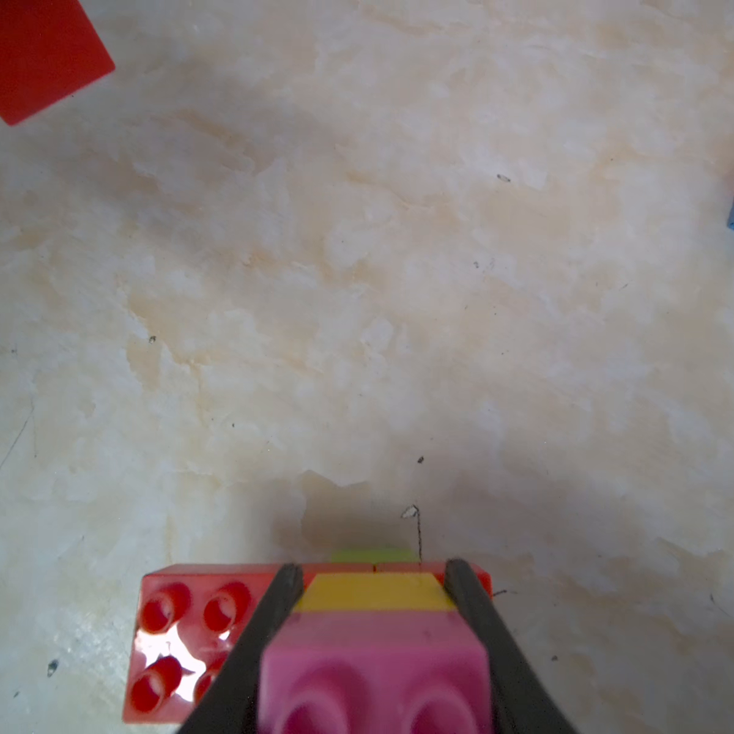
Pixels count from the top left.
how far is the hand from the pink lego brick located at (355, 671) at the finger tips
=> ~4.0 cm.
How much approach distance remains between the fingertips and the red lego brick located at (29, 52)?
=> ~6.0 cm.
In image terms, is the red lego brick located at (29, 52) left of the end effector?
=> Yes.
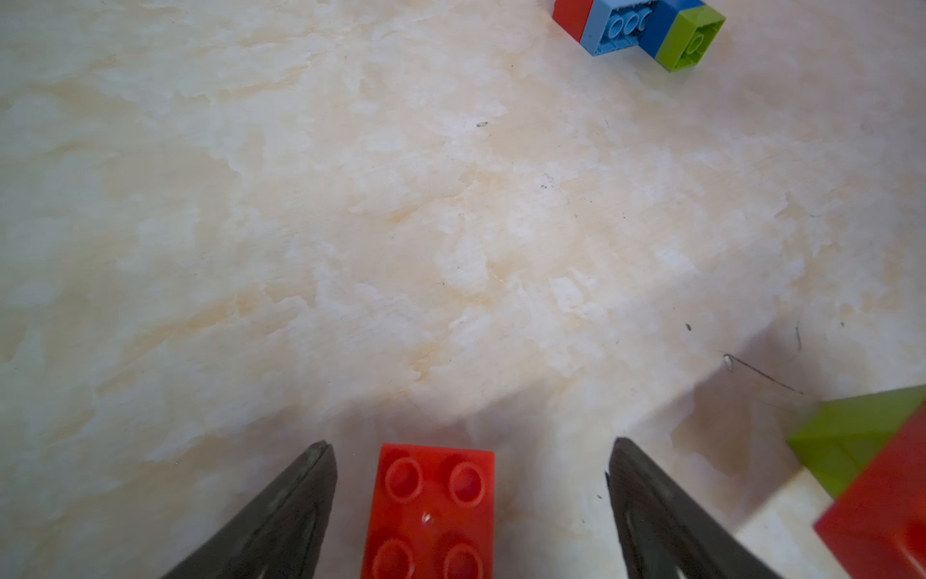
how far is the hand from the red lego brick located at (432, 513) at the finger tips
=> ~1.6 cm.
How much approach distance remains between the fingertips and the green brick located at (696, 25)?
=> ~22.0 cm.
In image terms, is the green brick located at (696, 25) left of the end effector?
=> No.
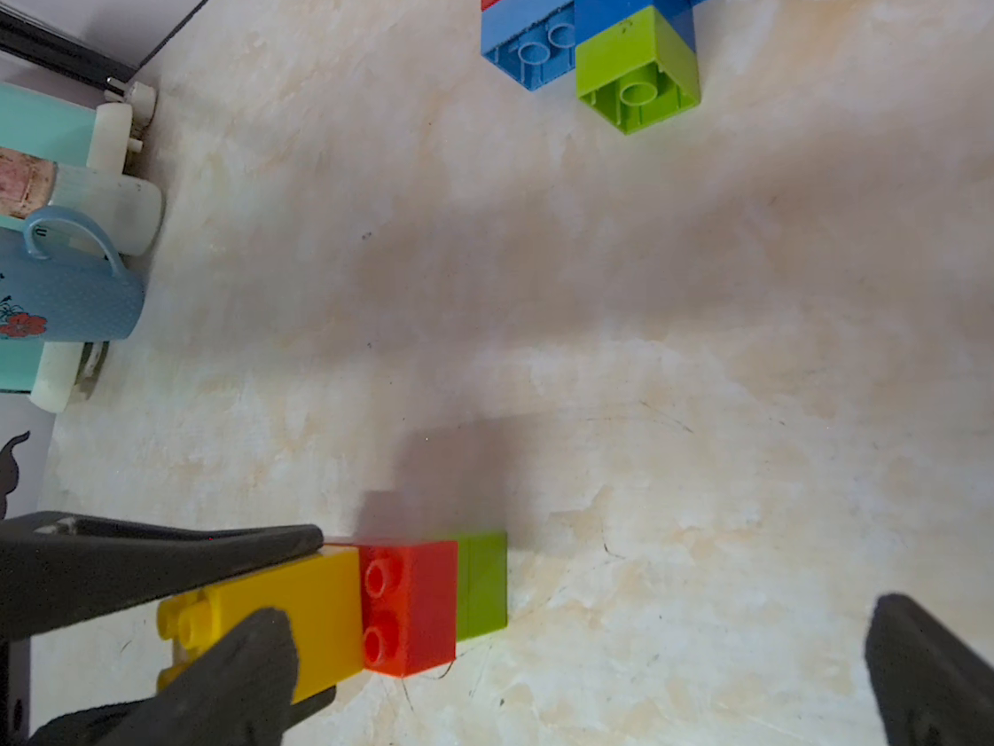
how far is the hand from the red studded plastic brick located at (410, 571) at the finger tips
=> ~9.7 cm.
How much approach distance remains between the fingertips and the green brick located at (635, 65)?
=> ~14.0 cm.
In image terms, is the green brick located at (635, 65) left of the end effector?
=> No.
